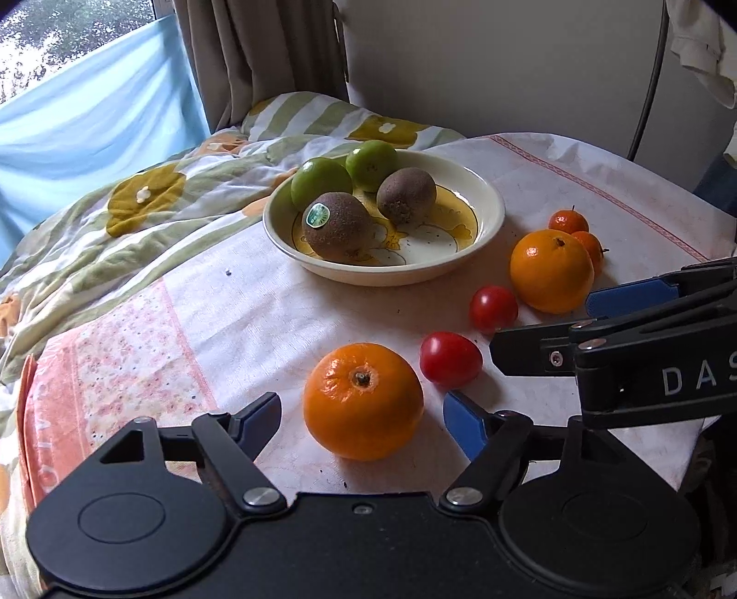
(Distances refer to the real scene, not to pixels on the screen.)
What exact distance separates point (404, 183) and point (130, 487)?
27.1 centimetres

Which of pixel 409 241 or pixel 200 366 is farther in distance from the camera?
pixel 409 241

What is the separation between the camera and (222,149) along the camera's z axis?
0.923 m

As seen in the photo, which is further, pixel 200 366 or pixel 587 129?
pixel 587 129

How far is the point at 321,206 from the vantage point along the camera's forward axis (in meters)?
0.241

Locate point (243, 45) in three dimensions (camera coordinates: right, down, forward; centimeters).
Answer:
(-40.3, -93.0, 83.3)

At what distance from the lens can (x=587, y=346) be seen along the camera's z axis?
70 mm

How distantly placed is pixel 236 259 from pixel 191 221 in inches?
19.52

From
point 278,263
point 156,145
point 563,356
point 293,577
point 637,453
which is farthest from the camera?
point 156,145

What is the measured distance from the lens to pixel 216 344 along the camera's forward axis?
227 mm

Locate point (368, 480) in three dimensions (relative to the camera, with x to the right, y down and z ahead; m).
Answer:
(0.003, 0.081, 0.161)

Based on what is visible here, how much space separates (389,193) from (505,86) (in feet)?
2.847

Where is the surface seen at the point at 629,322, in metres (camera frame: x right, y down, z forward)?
(0.071, 0.001, 0.071)

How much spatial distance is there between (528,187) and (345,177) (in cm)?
21.1

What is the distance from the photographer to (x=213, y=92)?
97.1 cm

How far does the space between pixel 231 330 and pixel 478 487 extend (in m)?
0.210

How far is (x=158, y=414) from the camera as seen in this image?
7.53 inches

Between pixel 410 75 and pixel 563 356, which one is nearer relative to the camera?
pixel 563 356

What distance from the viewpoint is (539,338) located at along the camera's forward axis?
104mm

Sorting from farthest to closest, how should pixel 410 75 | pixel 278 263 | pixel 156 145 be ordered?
pixel 156 145 > pixel 410 75 > pixel 278 263

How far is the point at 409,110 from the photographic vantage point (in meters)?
1.118

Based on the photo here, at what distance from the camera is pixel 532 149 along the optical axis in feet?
1.314

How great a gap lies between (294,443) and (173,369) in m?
0.109
